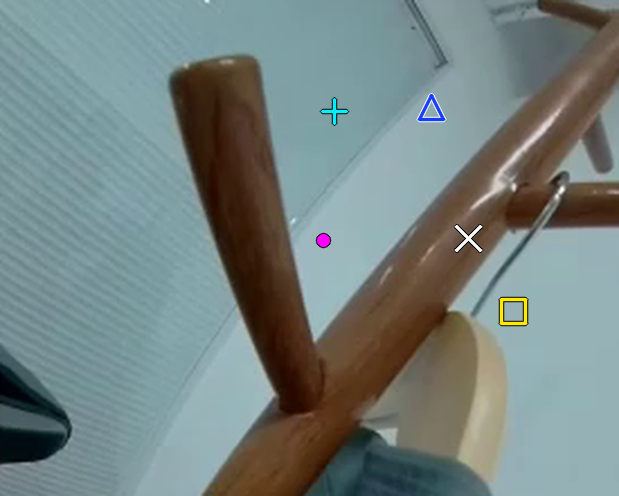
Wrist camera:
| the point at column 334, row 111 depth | 0.902 m. |
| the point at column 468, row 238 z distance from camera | 0.122 m. |
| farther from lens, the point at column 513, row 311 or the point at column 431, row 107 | The point at column 431, row 107. |
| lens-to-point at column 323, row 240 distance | 0.927 m. |
